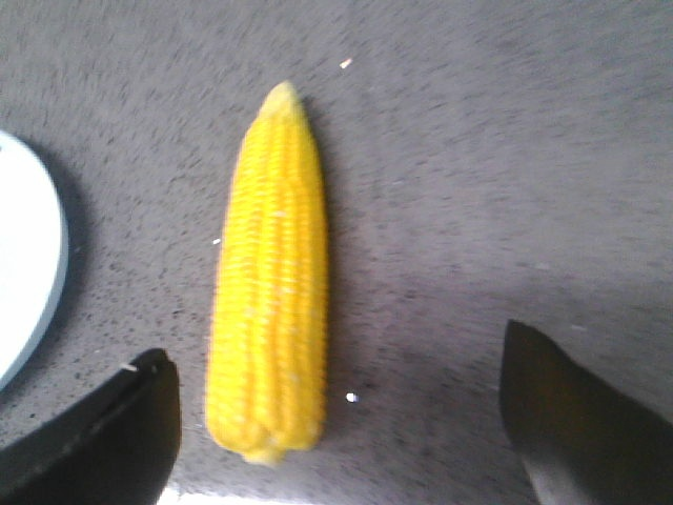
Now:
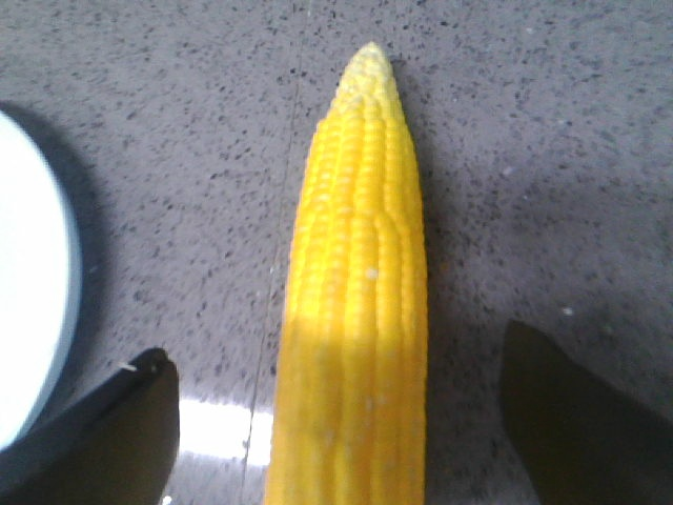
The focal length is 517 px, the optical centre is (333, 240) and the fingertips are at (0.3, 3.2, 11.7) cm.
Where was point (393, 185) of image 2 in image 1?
[296, 163]
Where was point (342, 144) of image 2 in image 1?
[261, 138]
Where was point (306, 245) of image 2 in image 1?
[236, 203]
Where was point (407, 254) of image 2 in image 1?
[307, 206]
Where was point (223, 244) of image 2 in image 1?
[180, 226]
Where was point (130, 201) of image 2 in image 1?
[108, 199]
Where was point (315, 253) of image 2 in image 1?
[242, 205]
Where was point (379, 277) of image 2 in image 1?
[285, 217]
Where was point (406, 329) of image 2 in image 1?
[305, 251]
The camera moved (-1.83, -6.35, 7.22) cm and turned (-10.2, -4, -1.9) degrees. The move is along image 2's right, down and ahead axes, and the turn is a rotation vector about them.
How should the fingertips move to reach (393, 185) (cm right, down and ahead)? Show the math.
Same point in image 1: (296, 163)
Lens distortion: small
Without the rotation = (296, 163) rotated by (10.2, 4, 1.9) degrees = (336, 65)
Shift in y = 65 - 185 = -120 px
Pixels from centre = 65 - 240 = -175 px
Depth = (focal length * move down - pixels from centre * move ahead) / shift = (517 * (-6.35) - (-175) * 7.22) / (-120) = (-3282.95 - (-1263.5)) / (-120) = -2019.45 / (-120) = 16.8 cm
Right of the camera = (x - centre x) * depth / focal length = (393 - 333) * 16.8 / 517 = 1.9 cm
Down from the camera = (y - centre y) * depth / focal length = (185 - 240) * 16.8 / 517 = -1.8 cm
Offset = (right, down, depth) - fingertips = (1.9, -1.8, 16.8) - (0.3, 3.2, 11.7) = (1.6, -5.0, 5.1) cm
Is that point where the fingertips would close? no
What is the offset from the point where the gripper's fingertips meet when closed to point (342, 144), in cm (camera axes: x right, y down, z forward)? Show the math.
Same point in image 1: (261, 138)
Lens distortion: small
Without the rotation = (261, 138) rotated by (10.2, 4, 1.9) degrees = (300, 37)
Shift in y = 37 - 144 = -107 px
Pixels from centre = 37 - 240 = -203 px
Depth = (focal length * move down - pixels from centre * move ahead) / shift = (517 * (-6.35) - (-203) * 7.22) / (-107) = (-3282.95 - (-1465.66)) / (-107) = -1817.29 / (-107) = 17.0 cm
Right of the camera = (x - centre x) * depth / focal length = (342 - 333) * 17.0 / 517 = 0.3 cm
Down from the camera = (y - centre y) * depth / focal length = (144 - 240) * 17.0 / 517 = -3.2 cm
Offset = (right, down, depth) - fingertips = (0.3, -3.2, 17.0) - (0.3, 3.2, 11.7) = (0.0, -6.4, 5.3) cm
Is that point where the fingertips would close? no
